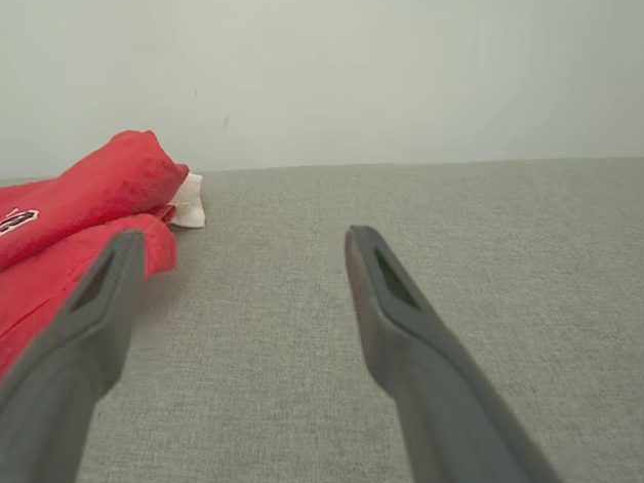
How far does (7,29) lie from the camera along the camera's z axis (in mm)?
564

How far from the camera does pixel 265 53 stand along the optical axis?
1.898 ft

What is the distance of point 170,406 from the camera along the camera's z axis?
9.02 inches

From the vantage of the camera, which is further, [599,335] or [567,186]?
[567,186]

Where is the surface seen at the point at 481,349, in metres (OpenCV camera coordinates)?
(0.078, 0.053, 0.259)

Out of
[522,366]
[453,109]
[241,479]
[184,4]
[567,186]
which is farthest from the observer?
[453,109]

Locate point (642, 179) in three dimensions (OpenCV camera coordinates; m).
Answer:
(0.260, -0.051, 0.432)

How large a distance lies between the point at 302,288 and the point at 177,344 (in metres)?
0.08

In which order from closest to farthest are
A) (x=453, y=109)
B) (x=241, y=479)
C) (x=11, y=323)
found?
1. (x=241, y=479)
2. (x=11, y=323)
3. (x=453, y=109)

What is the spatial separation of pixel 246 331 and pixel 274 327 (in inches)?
0.59

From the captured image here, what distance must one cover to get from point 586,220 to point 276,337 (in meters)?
0.24

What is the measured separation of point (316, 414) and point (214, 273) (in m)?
0.12

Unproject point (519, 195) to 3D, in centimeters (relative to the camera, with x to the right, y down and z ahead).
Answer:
(15.0, -3.6, 40.0)

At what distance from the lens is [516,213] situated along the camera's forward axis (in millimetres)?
375

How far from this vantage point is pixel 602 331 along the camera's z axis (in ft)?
0.89

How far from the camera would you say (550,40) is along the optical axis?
0.57 metres

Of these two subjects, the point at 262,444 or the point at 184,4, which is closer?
the point at 262,444

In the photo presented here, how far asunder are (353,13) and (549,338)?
428mm

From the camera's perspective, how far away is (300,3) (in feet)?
1.81

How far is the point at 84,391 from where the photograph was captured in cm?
7.6

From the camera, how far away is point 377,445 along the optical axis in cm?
21.5

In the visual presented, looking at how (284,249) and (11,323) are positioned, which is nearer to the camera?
(11,323)

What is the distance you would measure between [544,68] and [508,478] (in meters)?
0.61
